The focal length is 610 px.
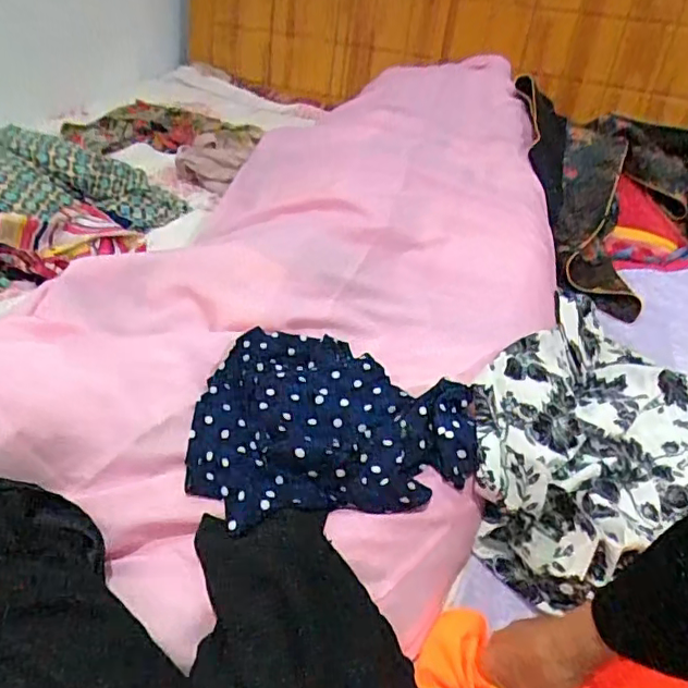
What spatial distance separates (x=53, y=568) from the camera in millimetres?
462

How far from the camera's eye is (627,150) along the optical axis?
43.56 inches

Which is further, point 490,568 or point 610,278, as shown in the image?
point 610,278

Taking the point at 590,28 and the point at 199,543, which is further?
the point at 590,28

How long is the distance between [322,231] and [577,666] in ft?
1.949

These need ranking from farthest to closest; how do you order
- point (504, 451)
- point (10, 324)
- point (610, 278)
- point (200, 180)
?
1. point (200, 180)
2. point (610, 278)
3. point (10, 324)
4. point (504, 451)

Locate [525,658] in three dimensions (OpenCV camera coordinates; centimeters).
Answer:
(14.4, 24.9, 48.5)

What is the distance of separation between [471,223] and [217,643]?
700 millimetres

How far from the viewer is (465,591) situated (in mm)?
606

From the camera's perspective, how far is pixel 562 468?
2.236 feet

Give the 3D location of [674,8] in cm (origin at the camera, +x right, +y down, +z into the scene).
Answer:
(64.0, -65.0, 118.2)

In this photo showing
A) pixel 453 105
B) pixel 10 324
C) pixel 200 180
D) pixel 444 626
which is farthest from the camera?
pixel 200 180

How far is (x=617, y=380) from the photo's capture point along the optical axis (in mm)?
834

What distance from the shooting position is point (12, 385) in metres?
0.592

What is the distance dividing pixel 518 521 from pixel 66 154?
909mm

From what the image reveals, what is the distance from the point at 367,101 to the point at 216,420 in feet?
2.892

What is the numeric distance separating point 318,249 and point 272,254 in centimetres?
6.1

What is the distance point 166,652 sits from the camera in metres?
0.452

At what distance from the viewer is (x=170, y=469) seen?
22.42 inches

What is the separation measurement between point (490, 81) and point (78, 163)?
83.5 cm

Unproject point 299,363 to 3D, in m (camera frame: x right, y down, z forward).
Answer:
(-0.051, 0.022, 0.705)

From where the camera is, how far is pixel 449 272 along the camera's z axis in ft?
2.889

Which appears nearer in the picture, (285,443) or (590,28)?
(285,443)
